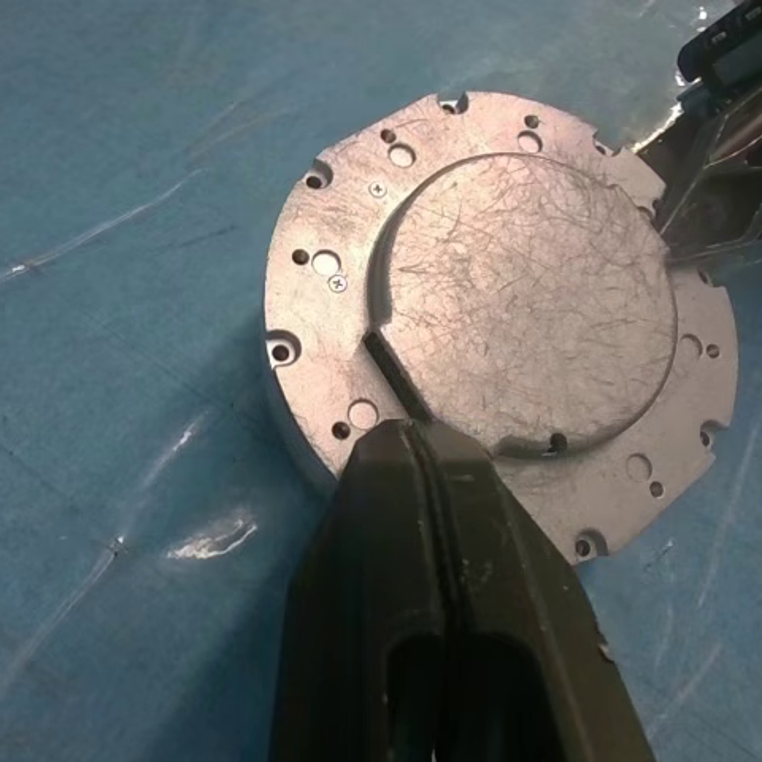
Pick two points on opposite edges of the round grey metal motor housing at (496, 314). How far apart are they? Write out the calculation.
Actual size ≈ 9.3 cm
Edges: (271, 246), (735, 386)
Apparent size = √((735 − 271)² + (386 − 246)²) = 485 px
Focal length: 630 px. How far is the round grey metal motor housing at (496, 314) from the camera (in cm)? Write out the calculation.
Distance from the camera = focal length × actual size / apparent size = 630 × 9.3 / 485 = 12.1 cm
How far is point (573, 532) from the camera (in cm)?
10.5
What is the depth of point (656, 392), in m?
0.11
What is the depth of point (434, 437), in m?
0.09
